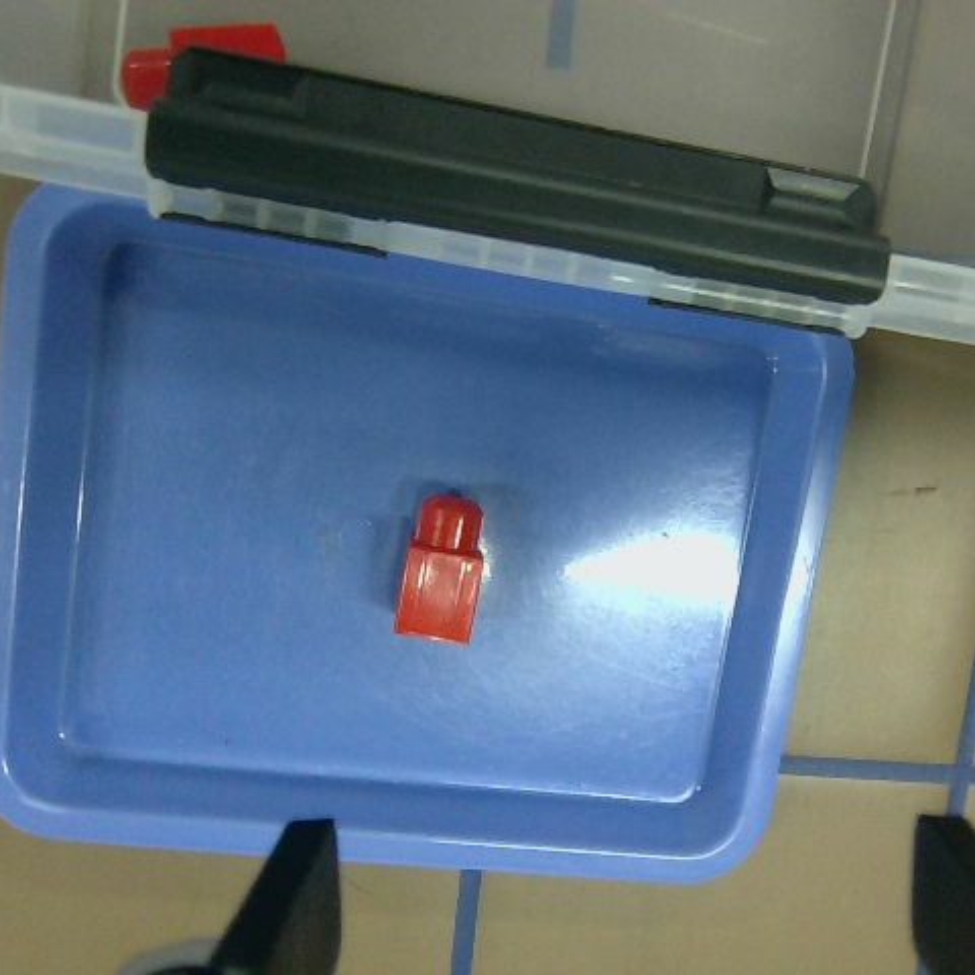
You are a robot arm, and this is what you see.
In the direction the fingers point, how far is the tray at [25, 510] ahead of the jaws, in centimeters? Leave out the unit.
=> 20.2
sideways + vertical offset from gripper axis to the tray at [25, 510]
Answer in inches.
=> left: 8.5 and up: 1.1
